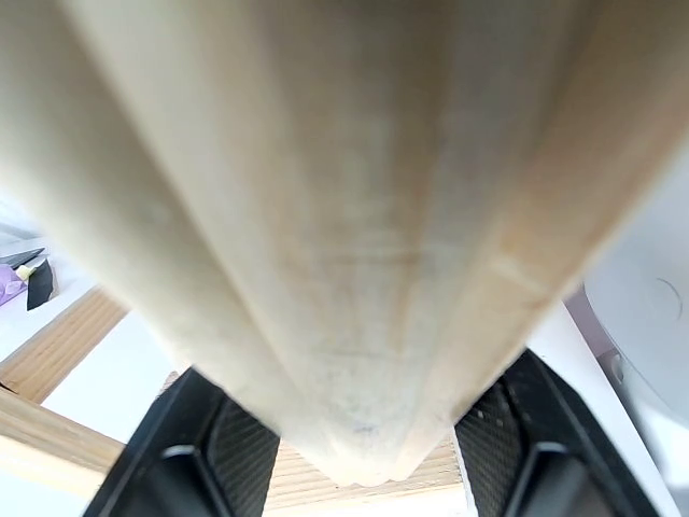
**Point <145, 277> — depth?**
approximately 5.1 cm

**what is distance between point <602, 64> and point <131, 200>**
approximately 6.9 cm

**Quick sanity check: point <297, 32> more than 3 cm out from the camera?**
yes

**Work out how far point <75, 45> is from the camera's viewpoint.**
approximately 4.5 cm

**In this image, is point <131, 200> over 6.9 cm away from the camera?**
no

**Could you estimate how far point <602, 64> is from the camera?**
approximately 4.4 cm

**Between point <452, 121> and point <179, 288>, what's the distance?**
approximately 4.5 cm

**Where along the depth axis is point <452, 121>, counting from the camera?**
approximately 4.2 cm

